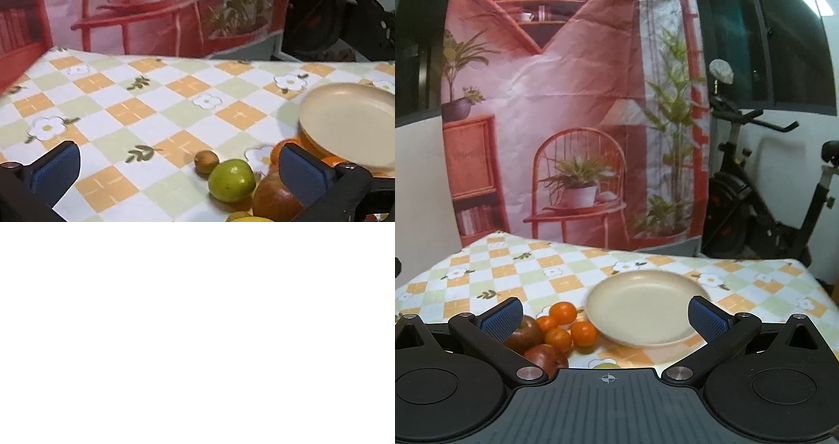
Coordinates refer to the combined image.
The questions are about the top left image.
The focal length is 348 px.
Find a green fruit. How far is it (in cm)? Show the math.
Position in the image: (231, 180)
Endpoints: (208, 189), (254, 174)
Apparent span = √((254 - 208)² + (189 - 174)²) = 48 px
True span ≈ 5.0 cm
Depth = focal length · true span / apparent span = 348 · 5.0 / 48 = 36.2 cm
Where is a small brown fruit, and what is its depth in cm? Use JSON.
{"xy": [206, 162], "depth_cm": 38.0}
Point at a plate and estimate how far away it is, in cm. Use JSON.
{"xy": [365, 124], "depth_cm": 44.4}
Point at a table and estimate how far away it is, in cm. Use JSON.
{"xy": [139, 113], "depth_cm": 50.0}
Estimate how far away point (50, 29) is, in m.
0.88
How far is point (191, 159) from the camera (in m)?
0.41
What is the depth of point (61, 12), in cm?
88.3
